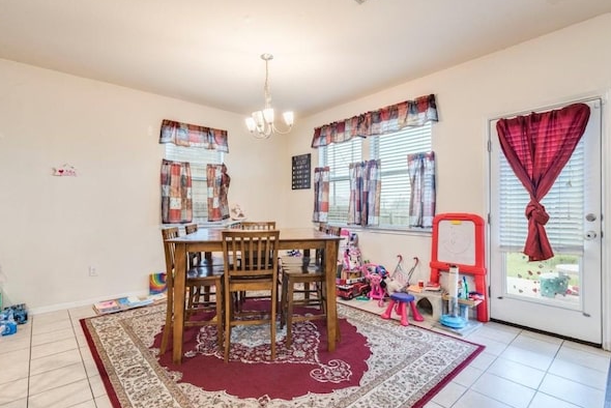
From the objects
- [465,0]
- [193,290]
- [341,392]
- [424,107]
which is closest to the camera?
[341,392]

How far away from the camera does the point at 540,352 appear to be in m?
2.38

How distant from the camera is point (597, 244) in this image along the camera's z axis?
2459mm

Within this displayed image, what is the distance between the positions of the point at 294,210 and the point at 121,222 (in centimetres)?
260

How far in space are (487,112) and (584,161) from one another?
92 cm

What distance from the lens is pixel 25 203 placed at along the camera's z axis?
127 inches

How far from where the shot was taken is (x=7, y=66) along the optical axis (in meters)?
3.12

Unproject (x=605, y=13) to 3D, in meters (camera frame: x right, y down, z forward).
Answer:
(2.38, -1.51, 2.39)

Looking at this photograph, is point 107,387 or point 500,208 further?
point 500,208

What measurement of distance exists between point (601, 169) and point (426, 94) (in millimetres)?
1767

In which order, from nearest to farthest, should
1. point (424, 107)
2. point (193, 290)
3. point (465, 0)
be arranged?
point (465, 0) < point (193, 290) < point (424, 107)

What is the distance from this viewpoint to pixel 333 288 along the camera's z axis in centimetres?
245

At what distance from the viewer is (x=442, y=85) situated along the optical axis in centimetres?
339

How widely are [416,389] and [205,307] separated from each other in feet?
6.16

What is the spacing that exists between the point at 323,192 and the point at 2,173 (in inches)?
148

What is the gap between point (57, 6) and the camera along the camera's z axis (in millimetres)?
2285

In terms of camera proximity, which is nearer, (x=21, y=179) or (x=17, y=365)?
(x=17, y=365)

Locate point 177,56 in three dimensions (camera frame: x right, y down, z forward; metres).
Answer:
(-1.28, -1.48, 3.03)

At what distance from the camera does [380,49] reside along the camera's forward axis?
9.52ft

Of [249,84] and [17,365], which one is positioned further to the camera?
[249,84]

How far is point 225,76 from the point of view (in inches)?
138

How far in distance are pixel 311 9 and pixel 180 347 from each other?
2.69 metres

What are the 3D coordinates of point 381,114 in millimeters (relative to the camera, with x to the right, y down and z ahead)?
(986, -1165, 3924)
